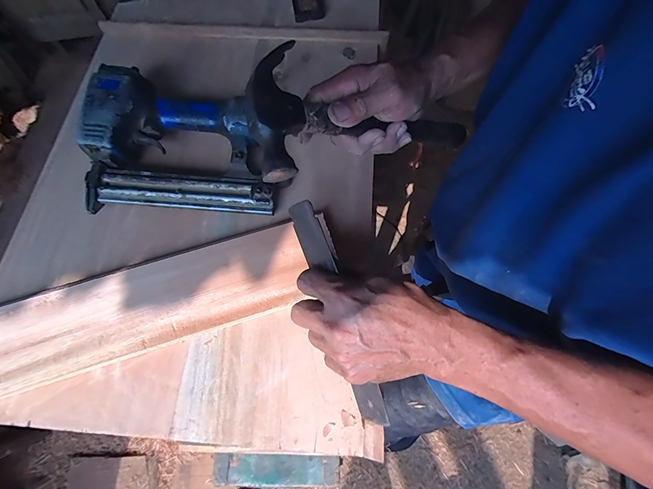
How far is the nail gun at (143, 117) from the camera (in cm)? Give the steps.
Edge pixels: (78, 144), (257, 146)
Physical size ~ 20.0 cm
Size in pixels = sqrt((257 - 78)**2 + (146 - 144)**2) = 179 px
Focal length ~ 330 px
Depth = focal length * physical size / size in pixels = 330 * 20.0 / 179 = 36.9 cm
